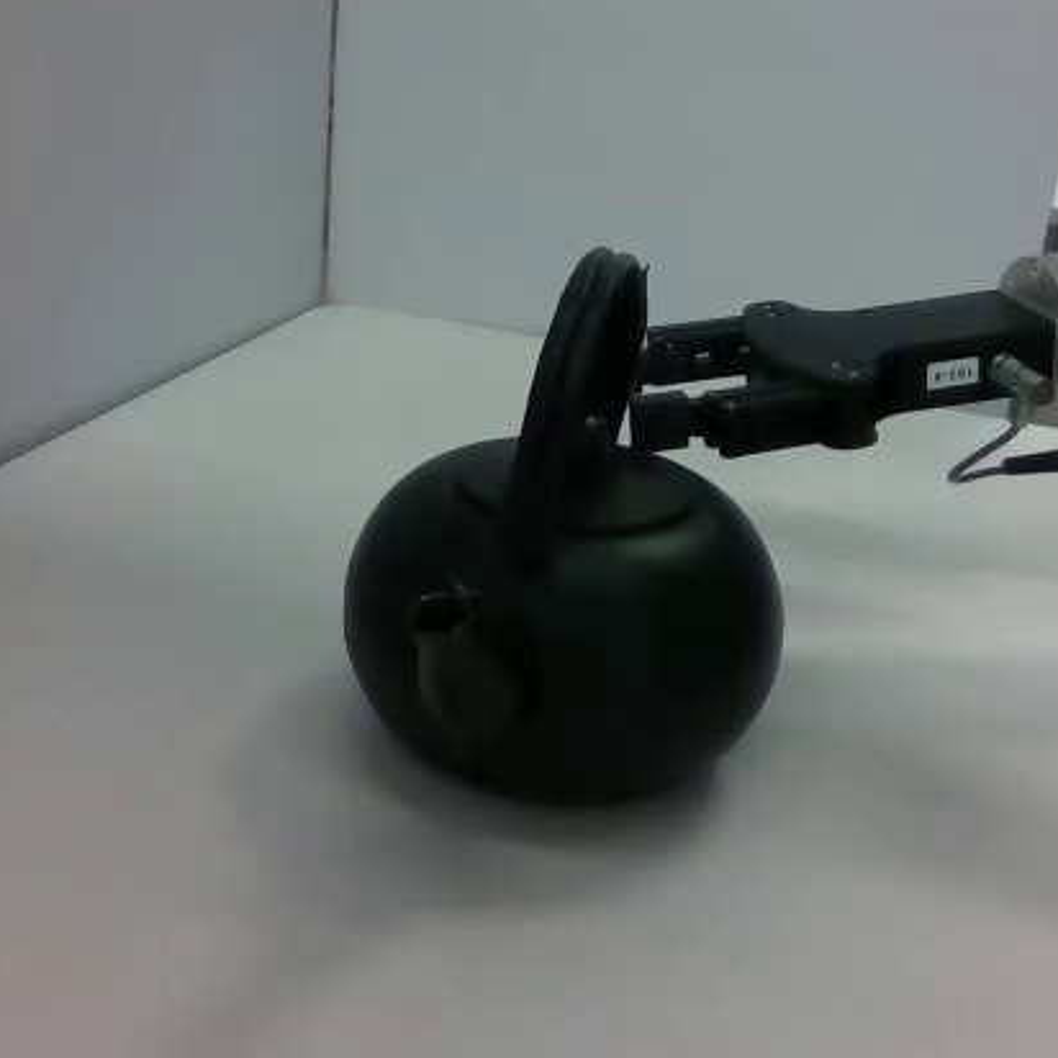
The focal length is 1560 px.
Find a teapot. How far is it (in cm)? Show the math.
Pixel: (563, 609)
Endpoints: (457, 450), (761, 703)
Apparent size = sqrt((761 - 457)^2 + (703 - 450)^2) = 396 px
Actual size ≈ 11.6 cm
Depth = focal length * actual size / apparent size = 1560 * 11.6 / 396 = 45.7 cm
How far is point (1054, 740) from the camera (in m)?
0.515
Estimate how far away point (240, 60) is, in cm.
79.5
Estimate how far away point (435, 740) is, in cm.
45.5
